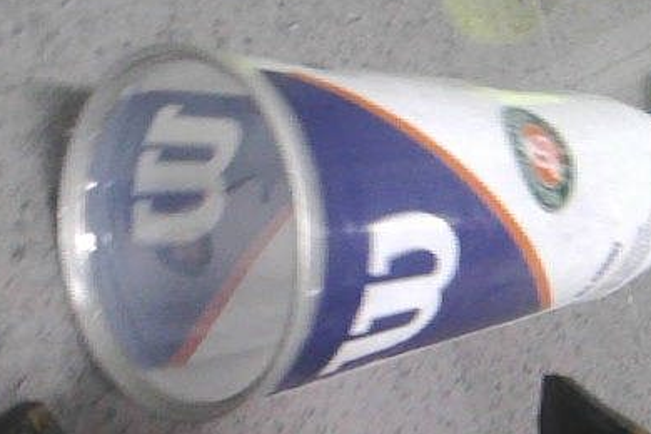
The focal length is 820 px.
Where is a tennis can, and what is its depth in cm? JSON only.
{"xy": [423, 177], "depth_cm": 15.5}
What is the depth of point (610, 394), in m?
0.336
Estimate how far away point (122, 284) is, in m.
0.188
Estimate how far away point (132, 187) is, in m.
0.190
